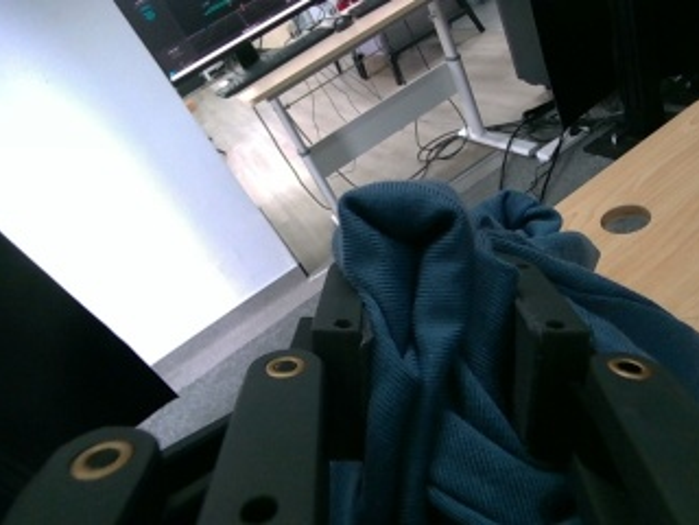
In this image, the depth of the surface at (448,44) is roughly 191.9 cm.
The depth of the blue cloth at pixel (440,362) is 8.1 cm.
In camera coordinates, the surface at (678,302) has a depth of 38.0 cm.
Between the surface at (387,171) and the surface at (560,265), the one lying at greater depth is the surface at (387,171).
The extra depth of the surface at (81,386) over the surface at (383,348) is 114.2 cm.
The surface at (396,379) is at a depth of 8.0 cm.
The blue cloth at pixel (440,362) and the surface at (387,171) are 229.2 cm apart.
